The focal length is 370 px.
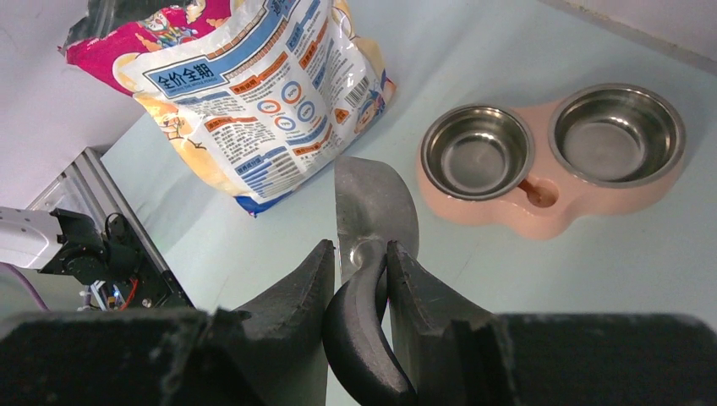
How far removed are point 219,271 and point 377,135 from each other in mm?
322

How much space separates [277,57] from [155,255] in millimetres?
432

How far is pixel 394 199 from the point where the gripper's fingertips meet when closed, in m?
0.039

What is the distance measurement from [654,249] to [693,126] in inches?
6.44

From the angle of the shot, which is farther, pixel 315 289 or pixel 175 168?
pixel 175 168

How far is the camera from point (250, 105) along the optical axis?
1.265 feet

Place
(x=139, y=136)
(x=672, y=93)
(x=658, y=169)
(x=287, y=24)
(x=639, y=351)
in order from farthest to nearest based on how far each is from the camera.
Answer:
(x=139, y=136) > (x=672, y=93) > (x=658, y=169) > (x=287, y=24) > (x=639, y=351)

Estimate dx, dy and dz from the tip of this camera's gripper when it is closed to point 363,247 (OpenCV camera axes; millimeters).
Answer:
(1, 1, 4)

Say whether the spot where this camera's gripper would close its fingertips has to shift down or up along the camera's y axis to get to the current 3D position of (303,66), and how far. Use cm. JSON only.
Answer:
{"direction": "up", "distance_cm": 16.3}

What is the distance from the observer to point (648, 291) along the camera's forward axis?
0.396m

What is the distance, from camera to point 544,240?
1.453 feet

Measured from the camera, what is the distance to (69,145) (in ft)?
2.382

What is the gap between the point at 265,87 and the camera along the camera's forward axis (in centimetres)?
36.8

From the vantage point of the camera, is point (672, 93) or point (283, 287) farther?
point (672, 93)

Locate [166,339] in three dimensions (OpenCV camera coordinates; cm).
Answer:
(-1.8, 1.3, 3.3)

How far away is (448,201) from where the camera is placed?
44.9 centimetres

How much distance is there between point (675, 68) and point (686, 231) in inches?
8.54

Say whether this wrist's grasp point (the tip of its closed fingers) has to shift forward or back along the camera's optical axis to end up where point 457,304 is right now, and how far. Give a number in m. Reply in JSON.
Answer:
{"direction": "back", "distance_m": 0.067}

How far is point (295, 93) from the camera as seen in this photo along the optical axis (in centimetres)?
39.2

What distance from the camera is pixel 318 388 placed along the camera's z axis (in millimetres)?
94

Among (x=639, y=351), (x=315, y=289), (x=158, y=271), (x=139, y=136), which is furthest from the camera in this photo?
(x=139, y=136)

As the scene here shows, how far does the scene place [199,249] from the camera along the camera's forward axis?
587 millimetres

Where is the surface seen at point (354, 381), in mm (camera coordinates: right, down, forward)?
(-2, 43, 88)

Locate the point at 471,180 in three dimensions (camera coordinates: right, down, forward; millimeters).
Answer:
(145, -30, 480)

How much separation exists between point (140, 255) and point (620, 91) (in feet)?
2.391

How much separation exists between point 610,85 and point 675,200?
15.3 centimetres

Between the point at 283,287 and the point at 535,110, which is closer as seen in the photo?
the point at 283,287
